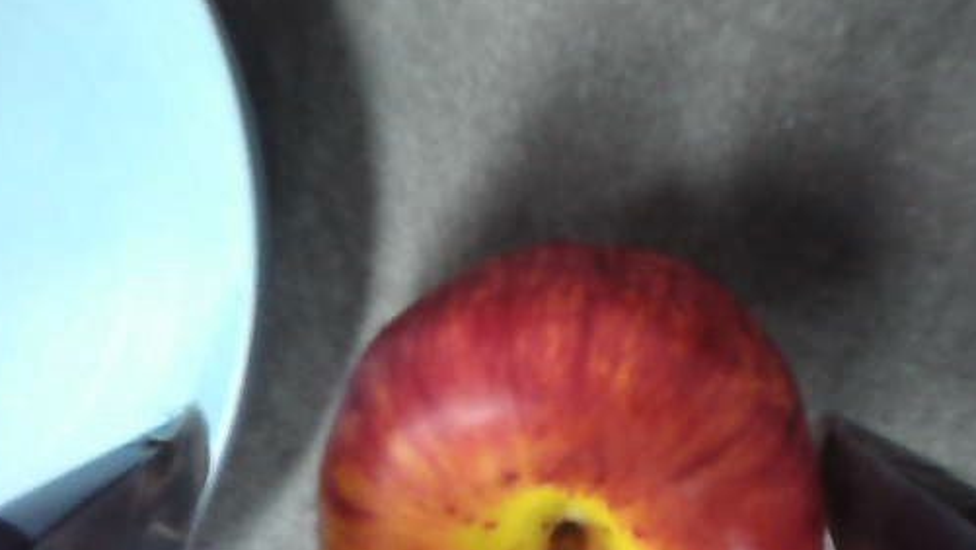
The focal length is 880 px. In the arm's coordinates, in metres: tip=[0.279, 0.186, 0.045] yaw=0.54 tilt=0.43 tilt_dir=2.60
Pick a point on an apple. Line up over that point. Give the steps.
Apple: at (567, 482)
Going straight down, the gripper lands at: (515, 436)
Offset right in the picture ≈ 0.012 m
Offset up in the picture ≈ 0.000 m
Picture right, in the arm's axes = (cos(yaw), sin(yaw)) = (cos(0.54), sin(0.54)) = (0.858, 0.514)
Picture up, in the arm's axes = (-sin(yaw), cos(yaw)) = (-0.514, 0.858)
Move = offset right · picture right + offset up · picture up = 0.012 · (0.858, 0.514) + 0.000 · (-0.514, 0.858) = (0.010, 0.006) m
New position = tip + move = (0.279, 0.186) + (0.010, 0.006) = (0.289, 0.192) m
Length of the move = √(0.010² + 0.006²) = 0.012 m
Lined up to begin with (within 0.02 m)? 0.012 < 0.02, so yes
